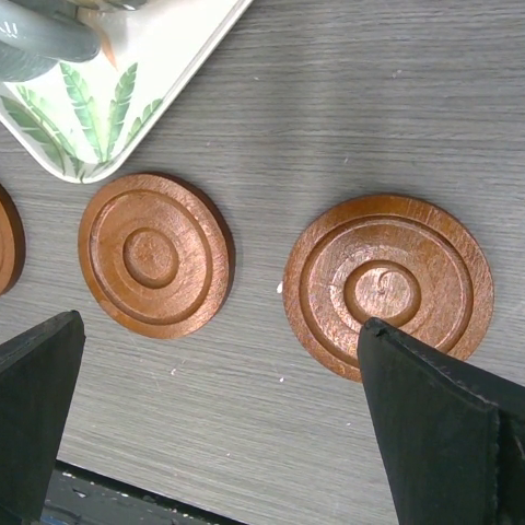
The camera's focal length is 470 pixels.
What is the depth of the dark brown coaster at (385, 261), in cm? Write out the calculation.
True size ≈ 10.6 cm
Edge pixels: (285, 304), (485, 263)
Apparent size = √((485 − 285)² + (304 − 263)²) = 204 px
Depth = focal length × true size / apparent size = 470 × 10.6 / 204 = 24.4 cm
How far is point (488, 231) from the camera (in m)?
0.238
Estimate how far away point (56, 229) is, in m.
0.336
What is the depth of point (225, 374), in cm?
32.0
